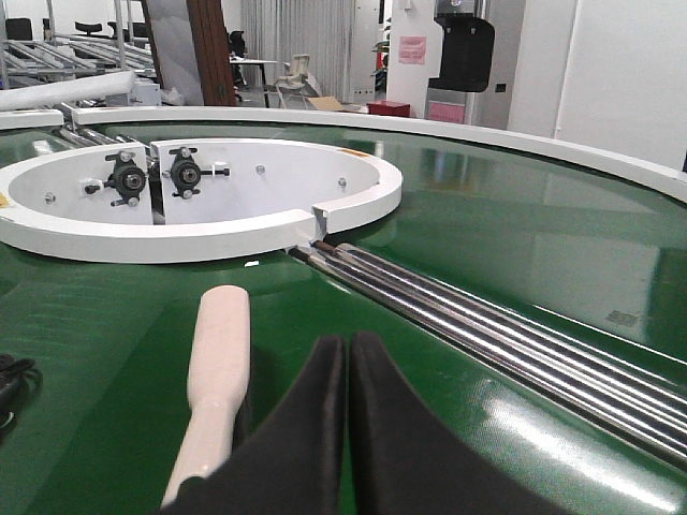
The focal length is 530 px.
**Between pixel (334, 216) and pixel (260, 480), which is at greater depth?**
Pixel (334, 216), I'd say.

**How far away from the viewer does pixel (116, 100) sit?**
Roughly 1.896 m from the viewpoint.

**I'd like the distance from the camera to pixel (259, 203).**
It's 1.136 m away.

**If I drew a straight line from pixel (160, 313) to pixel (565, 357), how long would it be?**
I'd say 0.364 m.

